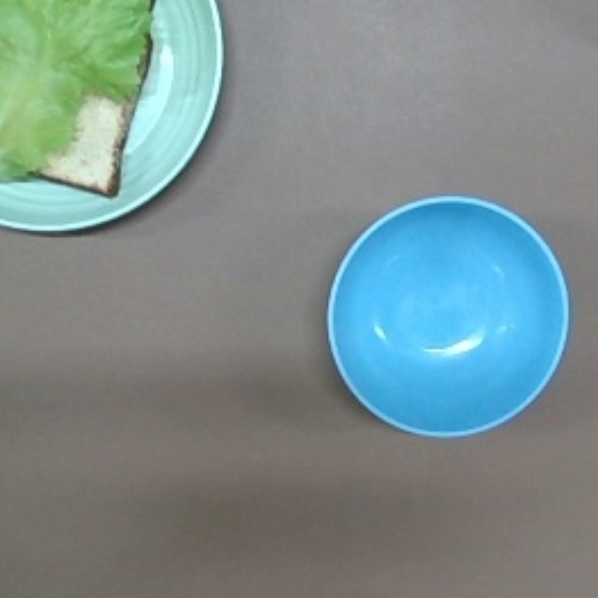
Tell me the width of the duller blue bowl @ (446,313) in the real world.
136 mm.
